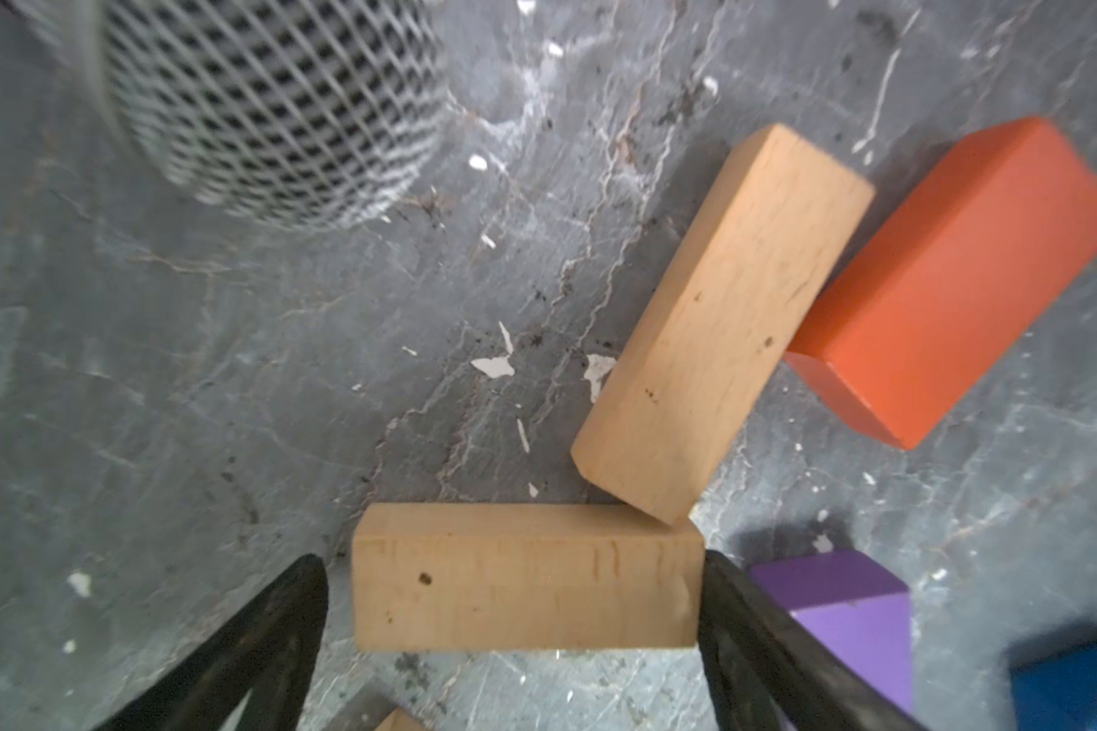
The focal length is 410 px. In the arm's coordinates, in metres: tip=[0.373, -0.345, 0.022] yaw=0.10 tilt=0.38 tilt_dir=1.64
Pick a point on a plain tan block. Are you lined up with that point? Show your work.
Plain tan block: pixel (528, 577)
Spot straight below the gripper: (507, 583)
Error right in the picture: about 0.005 m
Error up in the picture: about 0.006 m
Picture right, in the arm's axes = (cos(yaw), sin(yaw)) = (cos(0.10), sin(0.10)) = (0.995, 0.100)
Picture up, in the arm's axes = (-sin(yaw), cos(yaw)) = (-0.100, 0.995)
Move = error right * picture right + error up * picture up = 0.005 * (0.995, 0.100) + 0.006 * (-0.100, 0.995) = (0.004, 0.006) m
Goal = tip + move = (0.373, -0.345) + (0.004, 0.006) = (0.377, -0.339) m
Distance to move = sqrt(0.004^2 + 0.006^2) = 0.007 m
Lined up (within 0.02 m)? 0.007 < 0.02, so yes
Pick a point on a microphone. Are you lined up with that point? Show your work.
Microphone: pixel (280, 107)
Spot straight below the gripper: (507, 583)
Error right in the picture: about -0.027 m
Error up in the picture: about 0.081 m
Picture right, in the arm's axes = (cos(yaw), sin(yaw)) = (cos(0.10), sin(0.10)) = (0.995, 0.100)
Picture up, in the arm's axes = (-sin(yaw), cos(yaw)) = (-0.100, 0.995)
Move = error right * picture right + error up * picture up = -0.027 * (0.995, 0.100) + 0.081 * (-0.100, 0.995) = (-0.035, 0.078) m
Goal = tip + move = (0.373, -0.345) + (-0.035, 0.078) = (0.338, -0.267) m
Distance to move = sqrt((-0.035)^2 + 0.078^2) = 0.085 m
Lined up (within 0.02 m)? 0.085 >= 0.02, so no
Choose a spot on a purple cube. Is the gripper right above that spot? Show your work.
Purple cube: pixel (844, 609)
Spot straight below the gripper: (507, 583)
Error right in the picture: about 0.075 m
Error up in the picture: about -0.003 m
Picture right, in the arm's axes = (cos(yaw), sin(yaw)) = (cos(0.10), sin(0.10)) = (0.995, 0.100)
Picture up, in the arm's axes = (-sin(yaw), cos(yaw)) = (-0.100, 0.995)
Move = error right * picture right + error up * picture up = 0.075 * (0.995, 0.100) + (-0.003) * (-0.100, 0.995) = (0.075, 0.005) m
Goal = tip + move = (0.373, -0.345) + (0.075, 0.005) = (0.448, -0.340) m
Distance to move = sqrt(0.075^2 + 0.005^2) = 0.075 m
Lined up (within 0.02 m)? 0.075 >= 0.02, so no
